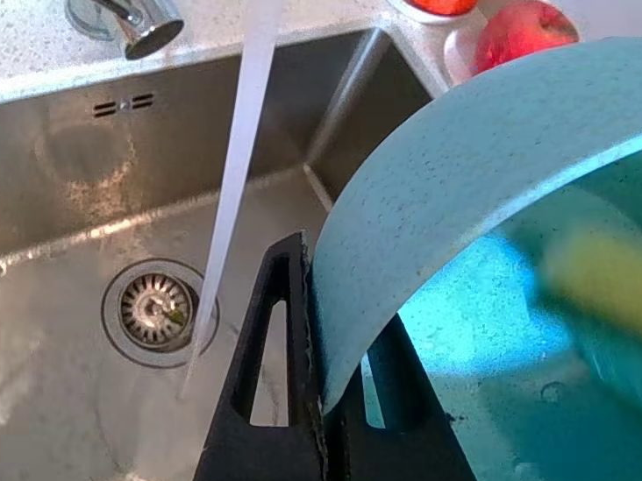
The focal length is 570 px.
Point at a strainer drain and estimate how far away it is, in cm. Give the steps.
Location: (150, 302)
Edges: (139, 362), (158, 259)
Size in pixels = √((158 − 139)² + (362 − 259)²) = 105 px
True size ≈ 10.5 cm
Depth = focal length × true size / size in pixels = 570 × 10.5 / 105 = 57.0 cm
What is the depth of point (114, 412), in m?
0.506
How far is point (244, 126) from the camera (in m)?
0.246
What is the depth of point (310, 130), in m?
0.603
